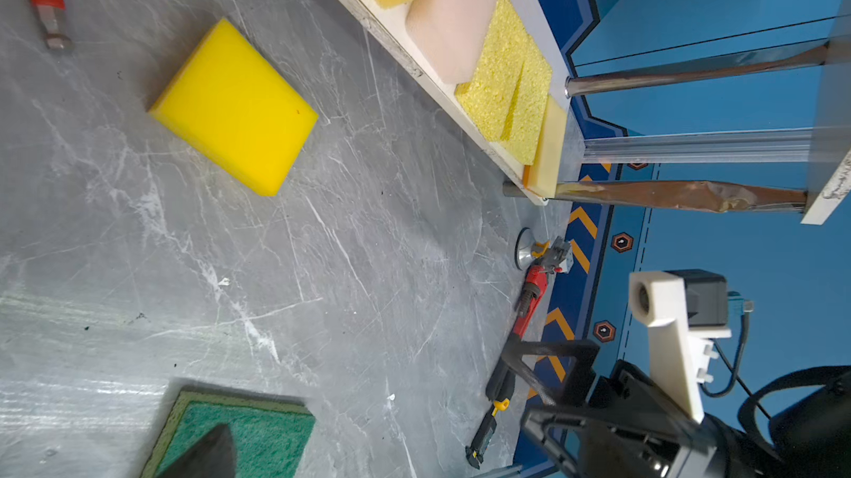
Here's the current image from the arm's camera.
- TCP approach offset of the bright yellow sponge at <486, 95> (inches): 12.4
- tool-frame planar TCP move to the bright yellow sponge at <486, 95> (inches; use signs: + is right and up): +3.2, +2.0
